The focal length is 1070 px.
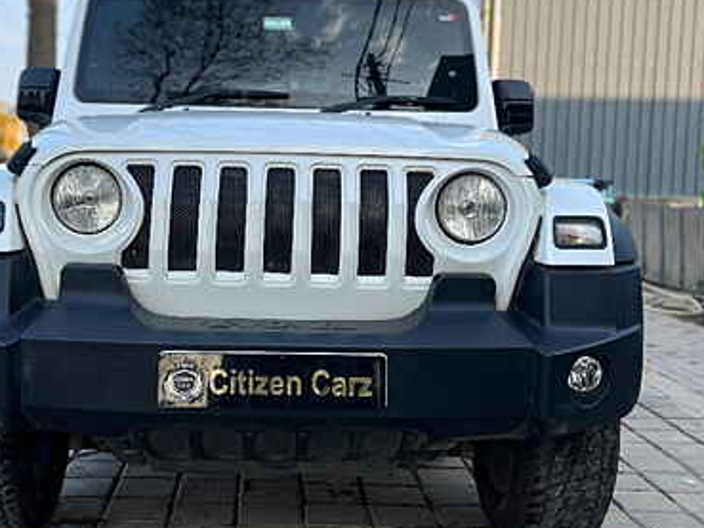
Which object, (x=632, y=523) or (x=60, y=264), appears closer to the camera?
(x=60, y=264)

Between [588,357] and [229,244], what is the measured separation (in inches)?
41.9

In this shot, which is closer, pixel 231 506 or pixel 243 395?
pixel 243 395

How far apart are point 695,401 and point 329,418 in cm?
392

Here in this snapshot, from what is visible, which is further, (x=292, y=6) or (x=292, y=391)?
(x=292, y=6)

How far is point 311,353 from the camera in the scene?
296cm

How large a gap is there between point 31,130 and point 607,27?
513 inches

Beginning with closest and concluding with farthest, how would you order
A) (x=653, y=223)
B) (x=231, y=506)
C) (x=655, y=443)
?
(x=231, y=506)
(x=655, y=443)
(x=653, y=223)

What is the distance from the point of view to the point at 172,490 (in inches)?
167

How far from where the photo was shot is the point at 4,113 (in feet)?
88.2

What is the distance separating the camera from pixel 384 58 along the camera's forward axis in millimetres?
4387

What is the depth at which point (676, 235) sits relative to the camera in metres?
11.3

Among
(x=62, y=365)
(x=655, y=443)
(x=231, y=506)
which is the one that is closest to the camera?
(x=62, y=365)

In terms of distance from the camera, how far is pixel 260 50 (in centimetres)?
434

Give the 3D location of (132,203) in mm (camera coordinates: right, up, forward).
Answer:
(-633, 175, 3044)

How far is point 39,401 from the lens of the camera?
291 centimetres

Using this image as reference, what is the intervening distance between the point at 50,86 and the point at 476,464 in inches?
89.1

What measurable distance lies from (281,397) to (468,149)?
0.90 metres

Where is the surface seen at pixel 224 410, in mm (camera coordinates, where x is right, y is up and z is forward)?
(-352, -403, 2948)

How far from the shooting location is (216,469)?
3230 millimetres

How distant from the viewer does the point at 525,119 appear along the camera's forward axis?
4.44m

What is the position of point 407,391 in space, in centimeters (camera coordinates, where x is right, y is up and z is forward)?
(15, -35, 298)

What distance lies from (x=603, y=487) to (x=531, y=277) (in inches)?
32.6
